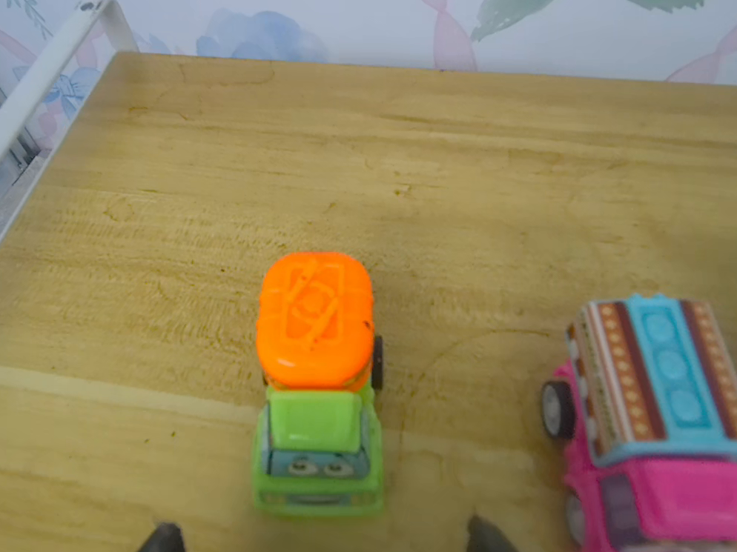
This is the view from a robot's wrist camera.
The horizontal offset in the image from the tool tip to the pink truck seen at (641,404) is 0.061m to the right.
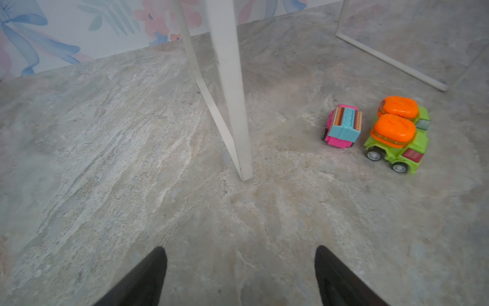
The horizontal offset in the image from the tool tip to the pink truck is 0.101m to the right.
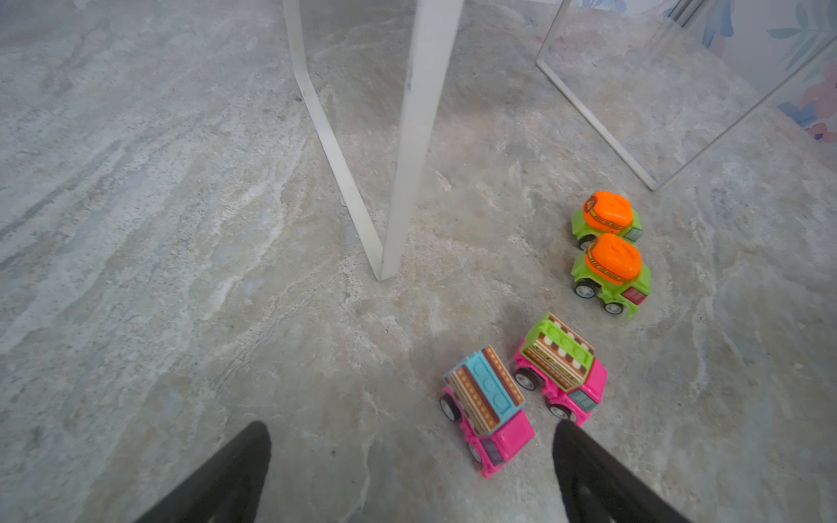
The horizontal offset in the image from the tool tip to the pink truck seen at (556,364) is 0.074m to the right.
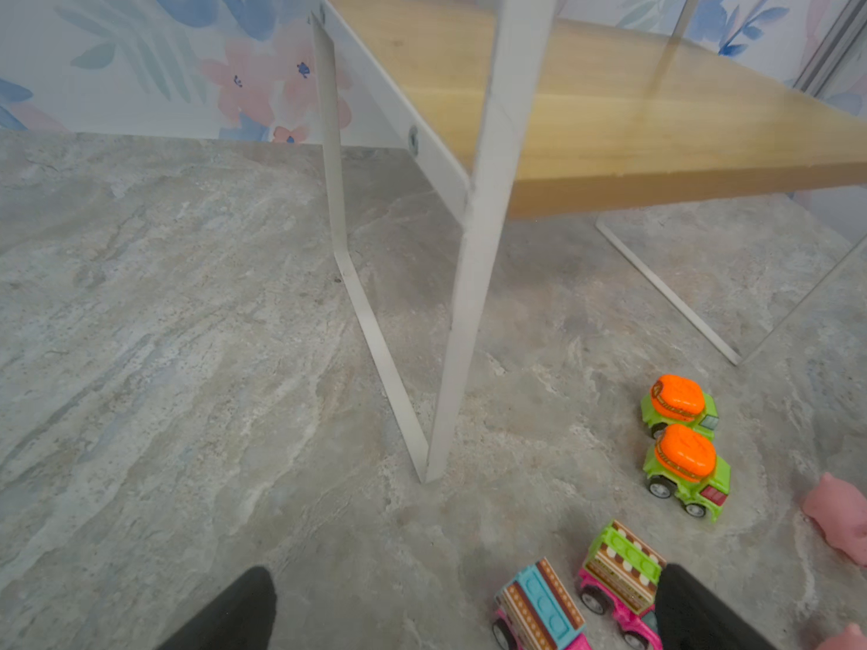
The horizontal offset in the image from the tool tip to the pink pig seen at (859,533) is 0.232m to the right.
